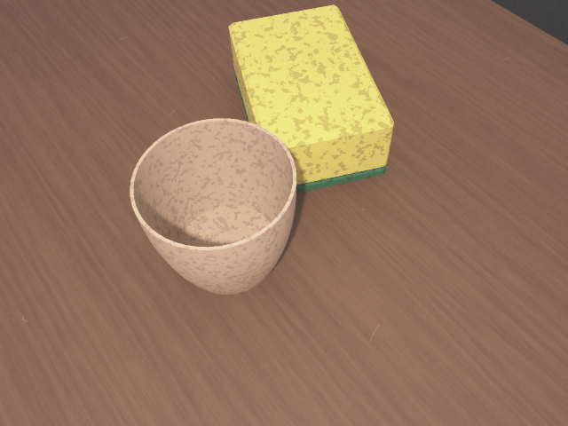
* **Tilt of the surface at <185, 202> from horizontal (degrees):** 75
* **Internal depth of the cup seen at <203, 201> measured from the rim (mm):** 52
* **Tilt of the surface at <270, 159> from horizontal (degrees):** 85
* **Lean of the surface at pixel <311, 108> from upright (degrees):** 90
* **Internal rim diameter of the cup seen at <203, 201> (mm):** 65
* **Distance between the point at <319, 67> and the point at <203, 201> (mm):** 92
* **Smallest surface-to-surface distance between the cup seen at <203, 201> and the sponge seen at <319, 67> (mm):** 6
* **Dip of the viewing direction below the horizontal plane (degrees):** 55
